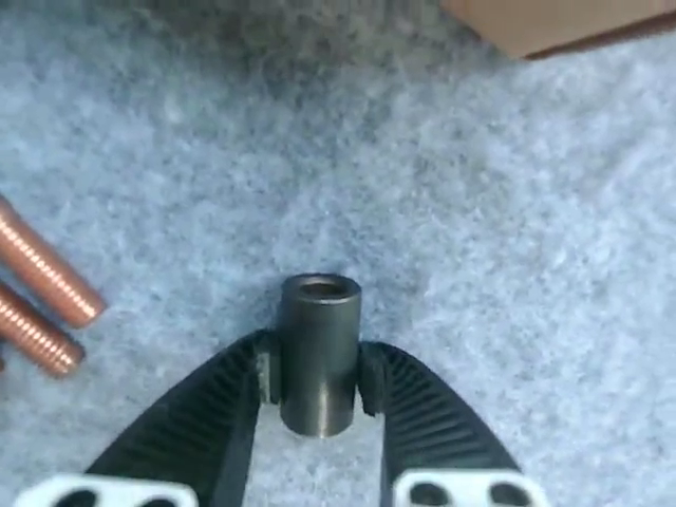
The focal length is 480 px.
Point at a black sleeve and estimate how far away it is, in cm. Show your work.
Position in the image: (319, 336)
Edges: (312, 435), (320, 274)
Size in the image = √((320 - 312)² + (435 - 274)²) = 161 px
Physical size ≈ 3.8 cm
Distance from the camera = focal length · physical size / size in the image = 480 · 3.8 / 161 = 11.3 cm
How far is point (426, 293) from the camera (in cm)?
11.5
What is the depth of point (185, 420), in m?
0.09
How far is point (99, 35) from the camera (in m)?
0.09
